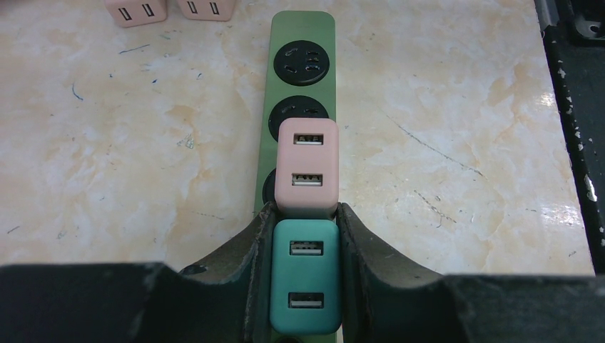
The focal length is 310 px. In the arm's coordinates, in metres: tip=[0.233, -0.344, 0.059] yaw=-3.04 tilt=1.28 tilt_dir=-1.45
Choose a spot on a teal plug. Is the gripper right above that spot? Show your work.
Teal plug: at (305, 269)
Where the gripper would land: (307, 211)
Offset right in the image ≈ 0.002 m
Offset up in the image ≈ -0.030 m
Image right, in the arm's axes = (cos(yaw), sin(yaw)) = (cos(-3.04), sin(-3.04)) = (-0.995, -0.101)
Image up, in the arm's axes = (-sin(yaw), cos(yaw)) = (0.101, -0.995)
Move = offset right · image right + offset up · image up = 0.002 · (-0.995, -0.101) + (-0.030) · (0.101, -0.995) = (-0.005, 0.030) m
New position = tip + move = (0.233, -0.344) + (-0.005, 0.030) = (0.228, -0.314) m
Length of the move = √((-0.005)² + 0.030²) = 0.030 m
Lined up (within 0.02 m)? 0.030 ≥ 0.02, so no
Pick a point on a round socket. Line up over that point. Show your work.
Round socket: at (301, 62)
Where the gripper would land: (307, 211)
Offset right in the image ≈ -0.005 m
Offset up in the image ≈ 0.105 m
Image right, in the arm's axes = (cos(yaw), sin(yaw)) = (cos(-3.04), sin(-3.04)) = (-0.995, -0.101)
Image up, in the arm's axes = (-sin(yaw), cos(yaw)) = (0.101, -0.995)
Move = offset right · image right + offset up · image up = -0.005 · (-0.995, -0.101) + 0.105 · (0.101, -0.995) = (0.016, -0.104) m
New position = tip + move = (0.233, -0.344) + (0.016, -0.104) = (0.249, -0.448) m
Length of the move = √(0.016² + (-0.104)²) = 0.105 m
Lined up before the move (within 0.02 m)? 0.105 ≥ 0.02, so no
